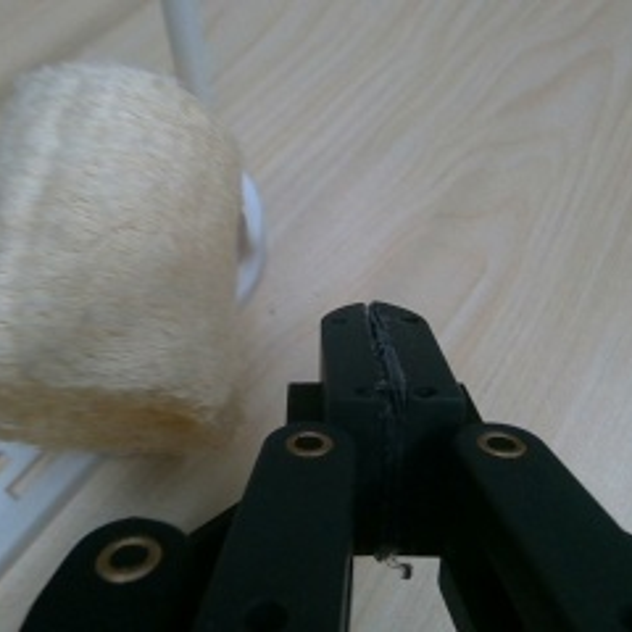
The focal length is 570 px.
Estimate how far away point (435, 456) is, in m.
0.080
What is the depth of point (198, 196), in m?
0.123
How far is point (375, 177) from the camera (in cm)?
19.9
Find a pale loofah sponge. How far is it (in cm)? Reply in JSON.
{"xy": [88, 338], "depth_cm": 10.1}
